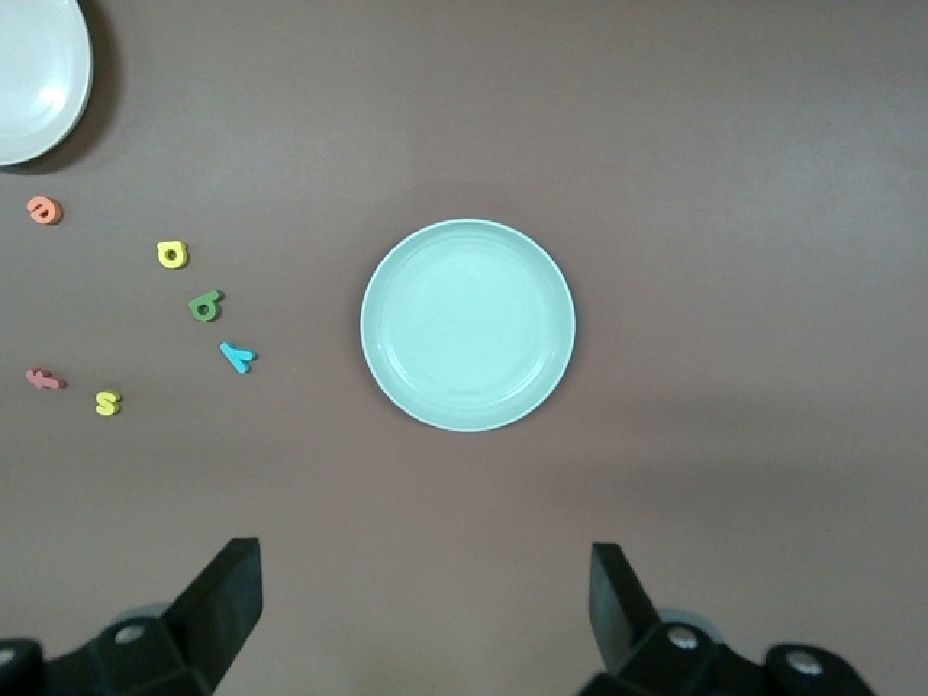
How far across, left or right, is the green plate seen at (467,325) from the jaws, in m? About 0.014 m to the right, I think.
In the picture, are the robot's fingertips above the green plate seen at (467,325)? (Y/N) N.
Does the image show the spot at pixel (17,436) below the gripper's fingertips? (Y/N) N.
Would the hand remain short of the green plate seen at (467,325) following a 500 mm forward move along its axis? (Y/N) N
